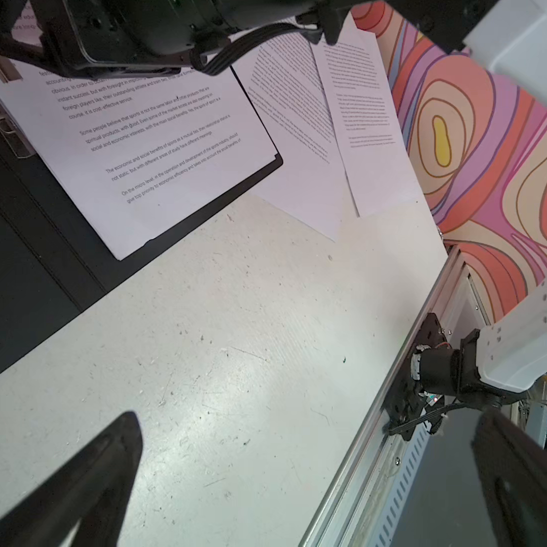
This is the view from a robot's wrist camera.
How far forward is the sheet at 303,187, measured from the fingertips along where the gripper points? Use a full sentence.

Along the gripper's pointing direction, the sheet at 303,187 lies ahead of the fingertips by 13.8 inches.

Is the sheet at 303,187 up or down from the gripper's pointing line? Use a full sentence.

For pointing at the sheet at 303,187, the required vertical shift in the tool frame is down.

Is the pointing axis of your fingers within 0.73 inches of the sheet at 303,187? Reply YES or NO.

NO.

